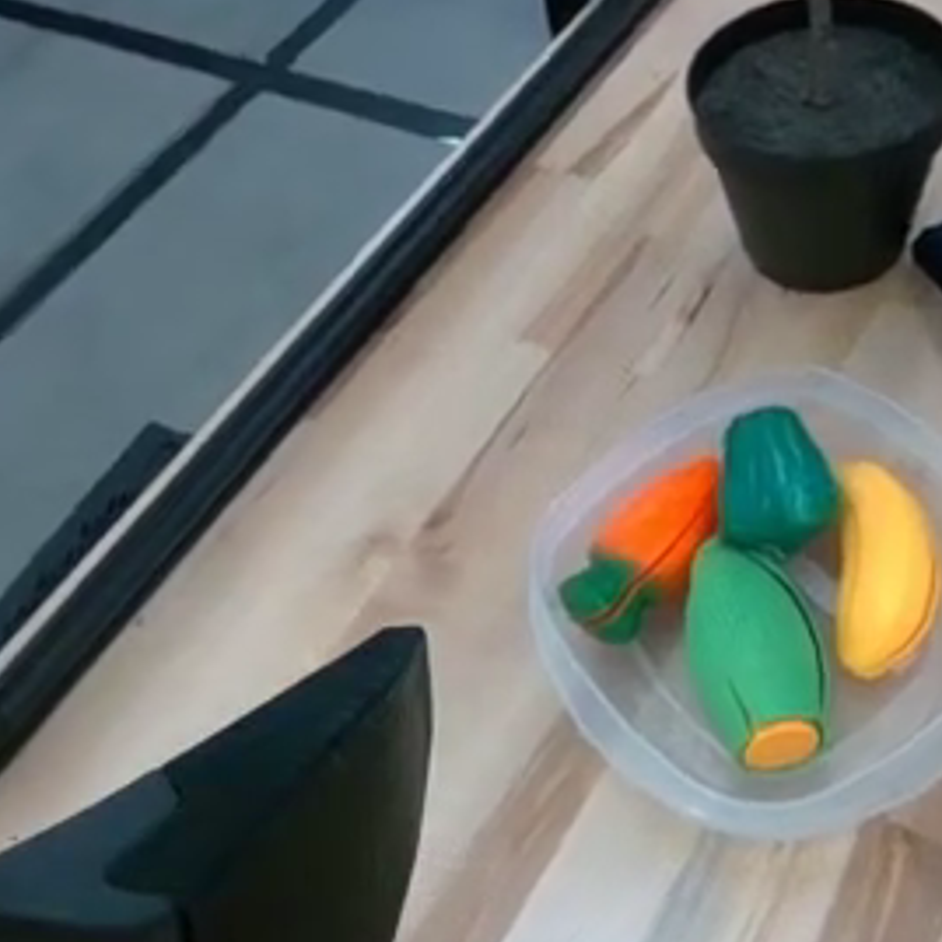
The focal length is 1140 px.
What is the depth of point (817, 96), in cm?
51.2
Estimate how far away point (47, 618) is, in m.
0.498
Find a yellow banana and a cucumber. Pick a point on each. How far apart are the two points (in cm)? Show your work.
Yellow banana: at (884, 572), depth ≈ 42.3 cm
Cucumber: at (751, 656), depth ≈ 39.7 cm
Offset in the image plane ≈ 6.0 cm
Depth offset = 42.3 − 39.7 = 2.6 cm
Straight-line distance = √(offset in the image plane² + depth offset²) = √(6.0² + 2.6²) = 6.5 cm
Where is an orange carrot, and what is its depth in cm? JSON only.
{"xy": [649, 537], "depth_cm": 44.5}
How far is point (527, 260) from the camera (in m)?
0.605
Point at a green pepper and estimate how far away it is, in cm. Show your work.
Pixel: (779, 481)
Edge pixels: (779, 407), (779, 551)
Size in pixels = 551 − 407 = 144 px
Real size ≈ 5.7 cm
Depth = focal length × real size / size in pixels = 1140 × 5.7 / 144 = 45.1 cm
